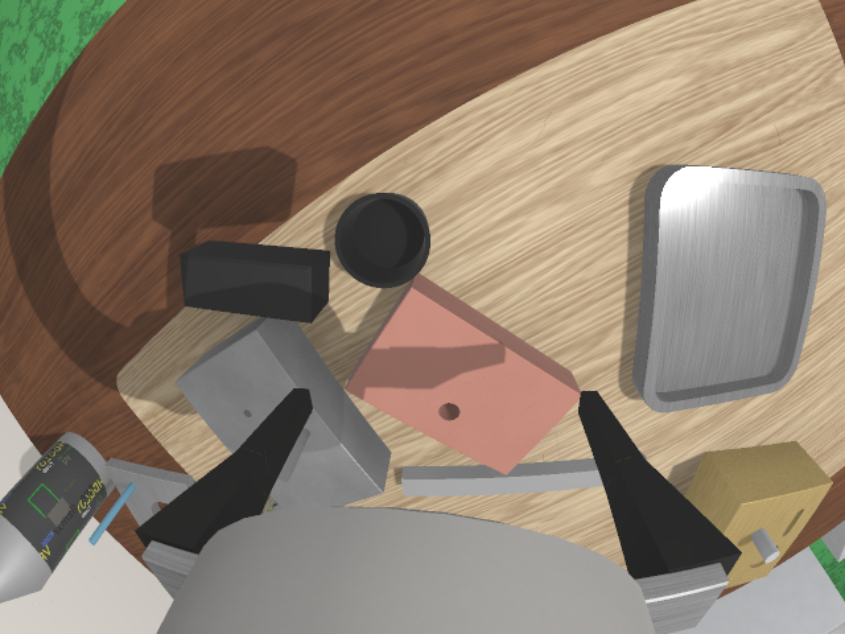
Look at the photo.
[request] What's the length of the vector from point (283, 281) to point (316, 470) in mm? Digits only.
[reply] 104
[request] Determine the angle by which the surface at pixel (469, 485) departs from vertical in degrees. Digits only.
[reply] 88
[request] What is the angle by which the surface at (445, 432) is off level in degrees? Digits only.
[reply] 0
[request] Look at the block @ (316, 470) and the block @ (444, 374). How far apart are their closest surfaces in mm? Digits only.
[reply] 15
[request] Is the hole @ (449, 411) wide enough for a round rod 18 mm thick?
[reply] No
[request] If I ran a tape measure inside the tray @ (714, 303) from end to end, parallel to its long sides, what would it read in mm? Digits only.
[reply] 120
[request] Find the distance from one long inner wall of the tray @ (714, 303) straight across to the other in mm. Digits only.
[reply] 103
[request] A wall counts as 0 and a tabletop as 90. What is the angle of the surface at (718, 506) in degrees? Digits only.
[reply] 0
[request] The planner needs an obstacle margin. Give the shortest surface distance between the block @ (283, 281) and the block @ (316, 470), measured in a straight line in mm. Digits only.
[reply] 4
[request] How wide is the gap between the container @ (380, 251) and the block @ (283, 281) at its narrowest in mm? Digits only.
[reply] 10
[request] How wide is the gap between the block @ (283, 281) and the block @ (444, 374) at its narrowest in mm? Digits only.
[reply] 29
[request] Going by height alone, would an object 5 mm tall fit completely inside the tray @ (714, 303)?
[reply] Yes
